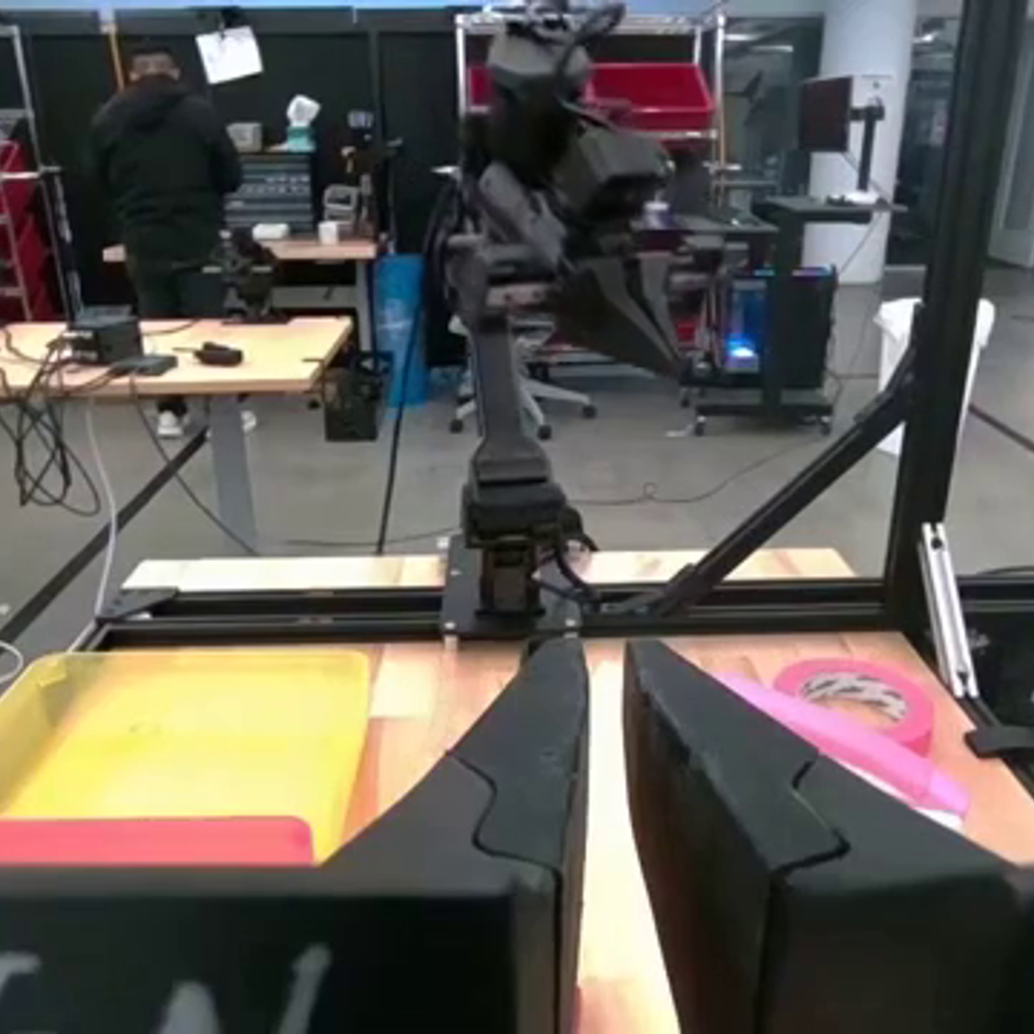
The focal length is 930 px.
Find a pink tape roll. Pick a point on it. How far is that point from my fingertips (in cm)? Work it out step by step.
Where the fingertips would meet: at (611, 688), depth ≈ 11.0 cm
Pink tape roll: at (834, 679), depth ≈ 75.5 cm
Ahead = object depth - fingertip depth = 75.5 - 11.0 = 64.5 cm
Right of the fingertips ≈ 24.2 cm
Down from the fingertips ≈ 10.5 cm
Straight-line distance = sqrt(ahead^2 + right^2 + down^2) = sqrt(64.5^2 + 24.2^2 + 10.5^2) = 69.7 cm
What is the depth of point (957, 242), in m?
0.717
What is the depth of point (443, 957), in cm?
3.5
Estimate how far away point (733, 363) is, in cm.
389.9
